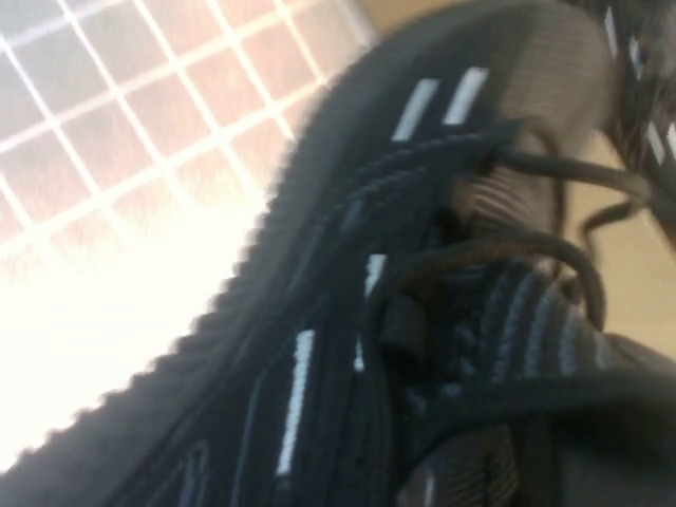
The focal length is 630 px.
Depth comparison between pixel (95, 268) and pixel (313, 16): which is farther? Pixel (313, 16).
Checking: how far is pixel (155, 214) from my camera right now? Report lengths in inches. 14.5 inches.
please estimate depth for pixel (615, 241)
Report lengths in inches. 13.7 inches.
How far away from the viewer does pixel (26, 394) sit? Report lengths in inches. 13.2 inches.
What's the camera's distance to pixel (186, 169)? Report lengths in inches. 14.9 inches.
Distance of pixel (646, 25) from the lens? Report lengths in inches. 15.2 inches.
